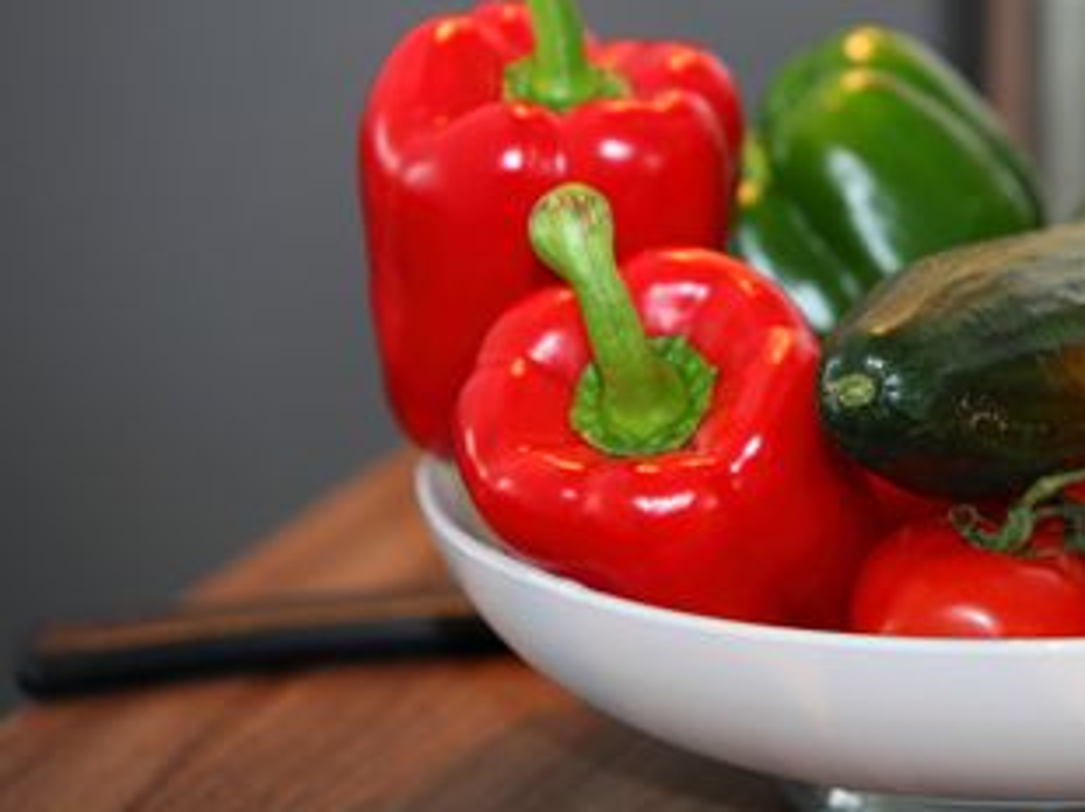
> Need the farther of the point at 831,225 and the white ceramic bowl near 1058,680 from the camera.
The point at 831,225
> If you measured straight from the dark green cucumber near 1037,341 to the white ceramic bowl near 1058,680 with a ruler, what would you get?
10.6 centimeters
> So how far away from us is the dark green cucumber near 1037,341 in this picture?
103.8 centimeters
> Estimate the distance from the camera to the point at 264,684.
115.7 centimeters
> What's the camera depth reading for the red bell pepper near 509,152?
111.6 centimeters
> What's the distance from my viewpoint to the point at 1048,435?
103.9 centimeters
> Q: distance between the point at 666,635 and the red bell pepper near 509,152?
18.1 centimeters
